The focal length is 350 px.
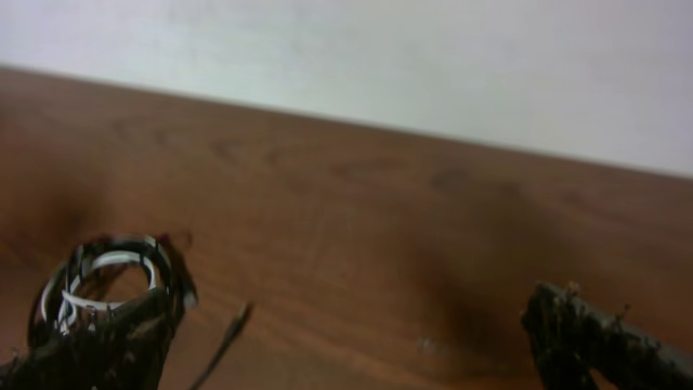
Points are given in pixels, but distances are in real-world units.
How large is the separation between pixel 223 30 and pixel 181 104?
0.169 m

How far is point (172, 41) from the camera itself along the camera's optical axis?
1.853 feet

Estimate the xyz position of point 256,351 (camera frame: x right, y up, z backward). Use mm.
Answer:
(-86, -155, -344)

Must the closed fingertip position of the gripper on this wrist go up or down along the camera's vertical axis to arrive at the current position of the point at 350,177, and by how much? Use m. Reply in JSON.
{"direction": "up", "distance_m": 0.057}

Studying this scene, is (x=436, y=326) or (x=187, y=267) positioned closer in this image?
(x=436, y=326)

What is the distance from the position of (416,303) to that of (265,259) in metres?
0.176

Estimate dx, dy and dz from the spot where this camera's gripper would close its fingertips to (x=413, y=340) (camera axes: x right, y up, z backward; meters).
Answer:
(0.068, -0.108, -0.246)

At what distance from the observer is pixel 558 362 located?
0.273 feet

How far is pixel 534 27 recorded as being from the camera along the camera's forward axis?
0.390 m

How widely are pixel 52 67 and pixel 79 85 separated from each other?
0.092 meters

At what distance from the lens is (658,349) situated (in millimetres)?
60

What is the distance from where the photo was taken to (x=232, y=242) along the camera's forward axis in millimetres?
427

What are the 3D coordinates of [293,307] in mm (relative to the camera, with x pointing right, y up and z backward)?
(-52, -120, -370)

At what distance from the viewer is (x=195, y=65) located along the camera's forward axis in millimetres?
585

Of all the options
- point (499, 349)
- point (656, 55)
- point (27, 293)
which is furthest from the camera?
point (27, 293)

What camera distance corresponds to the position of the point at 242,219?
448mm

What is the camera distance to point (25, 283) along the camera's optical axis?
410 millimetres

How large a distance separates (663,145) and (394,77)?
351 mm

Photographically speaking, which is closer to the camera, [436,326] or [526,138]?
[436,326]

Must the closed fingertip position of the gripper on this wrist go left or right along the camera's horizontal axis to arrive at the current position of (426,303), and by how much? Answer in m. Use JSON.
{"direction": "right", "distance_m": 0.086}

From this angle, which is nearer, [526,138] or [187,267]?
[187,267]

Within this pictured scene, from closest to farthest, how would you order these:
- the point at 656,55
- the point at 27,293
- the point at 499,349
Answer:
the point at 499,349 → the point at 656,55 → the point at 27,293

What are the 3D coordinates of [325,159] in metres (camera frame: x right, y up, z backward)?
(-0.025, 0.048, -0.504)

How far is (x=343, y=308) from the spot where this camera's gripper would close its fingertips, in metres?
0.284

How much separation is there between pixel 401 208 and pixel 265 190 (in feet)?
0.597

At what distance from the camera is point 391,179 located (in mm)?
473

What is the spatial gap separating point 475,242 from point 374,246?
11.7 cm
